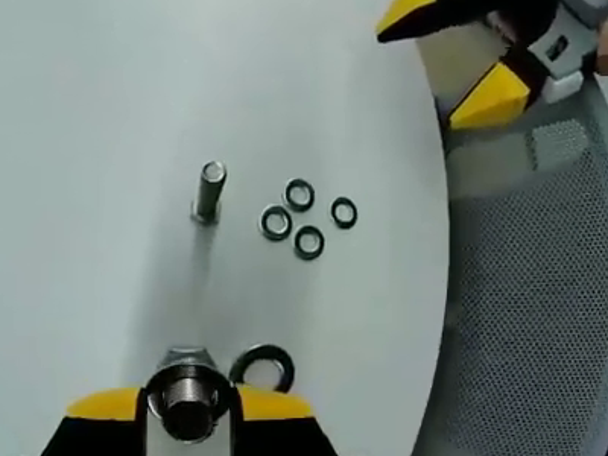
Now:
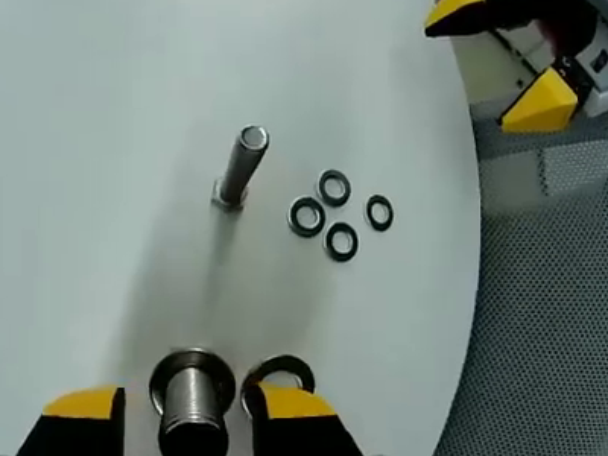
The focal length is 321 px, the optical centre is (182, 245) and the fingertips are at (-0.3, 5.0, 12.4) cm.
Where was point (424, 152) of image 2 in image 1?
[386, 152]
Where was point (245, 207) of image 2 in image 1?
[220, 221]
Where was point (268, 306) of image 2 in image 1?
[247, 304]
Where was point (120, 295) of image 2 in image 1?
[120, 306]
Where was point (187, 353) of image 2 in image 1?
[184, 366]
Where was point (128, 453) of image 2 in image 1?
[149, 454]
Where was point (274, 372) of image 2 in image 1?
[257, 360]
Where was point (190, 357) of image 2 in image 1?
[187, 370]
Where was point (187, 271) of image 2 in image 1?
[175, 280]
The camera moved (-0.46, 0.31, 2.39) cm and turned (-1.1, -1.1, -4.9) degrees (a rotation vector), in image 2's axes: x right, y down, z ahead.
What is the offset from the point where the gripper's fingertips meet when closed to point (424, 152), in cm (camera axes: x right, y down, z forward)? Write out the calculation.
Same point in image 1: (386, 152)
Lens distortion: too large to triangulate
Depth by eye ~ 15.3 cm
Right of the camera ~ 15.2 cm
Down from the camera ~ -5.8 cm
From the fingertips = (right, down, depth) - fingertips = (15.2, -5.8, 15.3) - (-0.3, 5.0, 12.4) = (15.5, -10.8, 2.9) cm
If I closed now, would that point be between the fingertips? no
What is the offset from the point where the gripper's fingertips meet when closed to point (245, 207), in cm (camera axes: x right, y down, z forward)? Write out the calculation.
Same point in image 1: (220, 221)
Lens distortion: too large to triangulate
Depth by eye ~ 14.9 cm
Right of the camera = (x - centre x) * depth / focal length = (245 - 182) * 14.9 / 321 = 2.9 cm
Down from the camera = (y - centre y) * depth / focal length = (207 - 245) * 14.9 / 321 = -1.8 cm
From the fingertips = (right, down, depth) - fingertips = (2.9, -1.8, 14.9) - (-0.3, 5.0, 12.4) = (3.2, -6.8, 2.5) cm
If I closed now, would that point be between the fingertips? no
